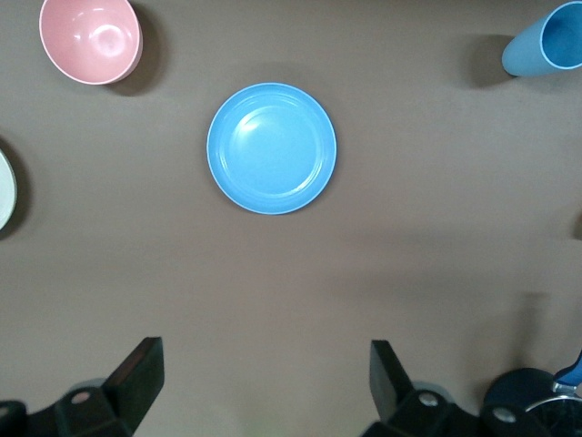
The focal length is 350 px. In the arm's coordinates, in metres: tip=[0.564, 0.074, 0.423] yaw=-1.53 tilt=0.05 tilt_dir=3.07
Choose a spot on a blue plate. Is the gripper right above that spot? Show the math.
Blue plate: at (271, 147)
Where the gripper would land: (285, 214)
Gap right in the image ~ -0.021 m
Gap up in the image ~ 0.105 m
Image right, in the arm's axes = (cos(yaw), sin(yaw)) = (cos(-1.53), sin(-1.53)) = (0.041, -0.999)
Image up, in the arm's axes = (-sin(yaw), cos(yaw)) = (0.999, 0.041)
Move = gap right * image right + gap up * image up = -0.021 * (0.041, -0.999) + 0.105 * (0.999, 0.041) = (0.104, 0.025) m
New position = tip + move = (0.564, 0.074) + (0.104, 0.025) = (0.668, 0.099) m
Distance to move = sqrt(0.104**2 + 0.025**2) = 0.107 m
Lined up (within 0.02 m)? 0.107 >= 0.02, so no
